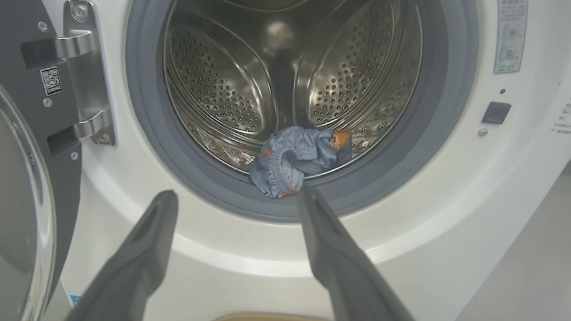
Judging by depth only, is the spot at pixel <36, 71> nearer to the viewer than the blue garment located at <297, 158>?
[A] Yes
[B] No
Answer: [A]
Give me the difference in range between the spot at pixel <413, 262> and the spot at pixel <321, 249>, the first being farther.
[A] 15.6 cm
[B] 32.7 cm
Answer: [B]
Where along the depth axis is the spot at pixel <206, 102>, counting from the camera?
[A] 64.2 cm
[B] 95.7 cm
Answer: [A]
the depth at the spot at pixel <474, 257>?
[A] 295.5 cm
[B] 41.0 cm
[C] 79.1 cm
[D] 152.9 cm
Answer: [B]
